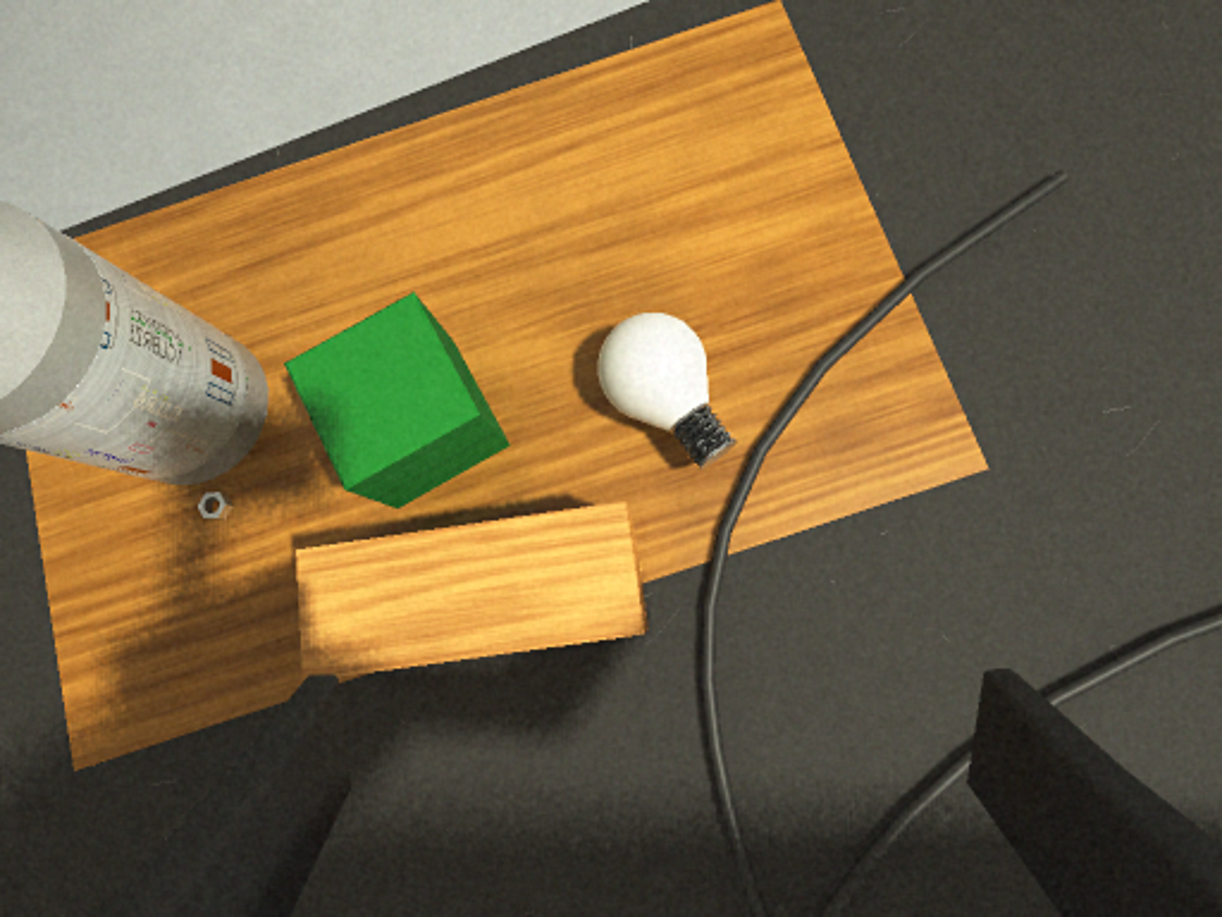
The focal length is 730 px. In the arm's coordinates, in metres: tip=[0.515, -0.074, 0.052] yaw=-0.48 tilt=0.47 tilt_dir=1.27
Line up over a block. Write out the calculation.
Block: pixel (471, 591)
Spot straight below the gripper: (664, 665)
Offset right in the image: about -0.057 m
Offset up in the image: about 0.025 m
Image right, in the arm's axes = (cos(yaw), sin(yaw)) = (cos(-0.48), sin(-0.48)) = (0.887, -0.462)
Image up, in the arm's axes = (-sin(yaw), cos(yaw)) = (0.462, 0.887)
Move = offset right * image right + offset up * image up = -0.057 * (0.887, -0.462) + 0.025 * (0.462, 0.887) = (-0.039, 0.049) m
Goal = tip + move = (0.515, -0.074) + (-0.039, 0.049) = (0.476, -0.025) m
Length of the move = sqrt((-0.039)^2 + 0.049^2) = 0.063 m
Lined up already (within 0.02 m)? 0.063 >= 0.02, so no
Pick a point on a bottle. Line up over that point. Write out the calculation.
Bottle: pixel (115, 366)
Spot straight below the gripper: (664, 665)
Offset right in the image: about -0.155 m
Offset up in the image: about 0.088 m
Image right, in the arm's axes = (cos(yaw), sin(yaw)) = (cos(-0.48), sin(-0.48)) = (0.887, -0.462)
Image up, in the arm's axes = (-sin(yaw), cos(yaw)) = (0.462, 0.887)
Move = offset right * image right + offset up * image up = -0.155 * (0.887, -0.462) + 0.088 * (0.462, 0.887) = (-0.097, 0.150) m
Goal = tip + move = (0.515, -0.074) + (-0.097, 0.150) = (0.418, 0.076) m
Length of the move = sqrt((-0.097)^2 + 0.150^2) = 0.179 m
Lined up already (within 0.02 m)? 0.179 >= 0.02, so no
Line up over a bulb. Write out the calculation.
Bulb: pixel (664, 383)
Spot straight below the gripper: (664, 665)
Offset right in the image: about 0.002 m
Offset up in the image: about 0.092 m
Image right, in the arm's axes = (cos(yaw), sin(yaw)) = (cos(-0.48), sin(-0.48)) = (0.887, -0.462)
Image up, in the arm's axes = (-sin(yaw), cos(yaw)) = (0.462, 0.887)
Move = offset right * image right + offset up * image up = 0.002 * (0.887, -0.462) + 0.092 * (0.462, 0.887) = (0.044, 0.081) m
Goal = tip + move = (0.515, -0.074) + (0.044, 0.081) = (0.559, 0.007) m
Length of the move = sqrt(0.044^2 + 0.081^2) = 0.092 m
Lined up already (within 0.02 m)? 0.092 >= 0.02, so no
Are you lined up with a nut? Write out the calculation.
Nut: pixel (208, 505)
Spot straight below the gripper: (664, 665)
Offset right in the image: about -0.173 m
Offset up in the image: about 0.059 m
Image right, in the arm's axes = (cos(yaw), sin(yaw)) = (cos(-0.48), sin(-0.48)) = (0.887, -0.462)
Image up, in the arm's axes = (-sin(yaw), cos(yaw)) = (0.462, 0.887)
Move = offset right * image right + offset up * image up = -0.173 * (0.887, -0.462) + 0.059 * (0.462, 0.887) = (-0.126, 0.132) m
Goal = tip + move = (0.515, -0.074) + (-0.126, 0.132) = (0.389, 0.058) m
Length of the move = sqrt((-0.126)^2 + 0.132^2) = 0.182 m
Lined up (within 0.02 m)? 0.182 >= 0.02, so no
